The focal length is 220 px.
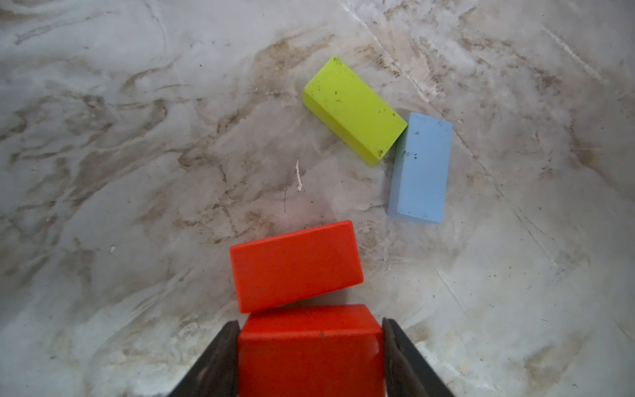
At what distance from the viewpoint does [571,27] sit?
177 mm

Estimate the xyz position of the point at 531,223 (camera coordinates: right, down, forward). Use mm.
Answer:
(152, 10, 157)

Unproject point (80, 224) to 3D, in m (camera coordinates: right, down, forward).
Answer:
(-0.129, 0.008, 0.123)

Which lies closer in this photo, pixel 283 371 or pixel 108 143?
pixel 283 371

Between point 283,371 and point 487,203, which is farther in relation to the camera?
point 487,203

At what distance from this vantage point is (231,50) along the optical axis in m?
0.143

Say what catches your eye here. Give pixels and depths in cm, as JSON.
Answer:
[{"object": "marbled bench", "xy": [137, 172], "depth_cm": 12.9}, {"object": "loose red brick", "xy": [295, 266], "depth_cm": 10.5}]

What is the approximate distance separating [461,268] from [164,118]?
0.676 feet

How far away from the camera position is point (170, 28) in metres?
0.140

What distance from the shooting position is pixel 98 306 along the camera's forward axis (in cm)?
12.0

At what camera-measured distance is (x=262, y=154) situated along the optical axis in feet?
0.456

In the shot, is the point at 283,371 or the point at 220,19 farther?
the point at 220,19

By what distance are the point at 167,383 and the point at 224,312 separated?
0.044 metres

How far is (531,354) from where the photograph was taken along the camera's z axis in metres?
0.147

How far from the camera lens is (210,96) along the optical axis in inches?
5.46

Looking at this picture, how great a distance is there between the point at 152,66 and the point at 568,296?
0.307 meters

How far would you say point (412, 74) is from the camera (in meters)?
0.157

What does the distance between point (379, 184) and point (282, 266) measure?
0.082 meters
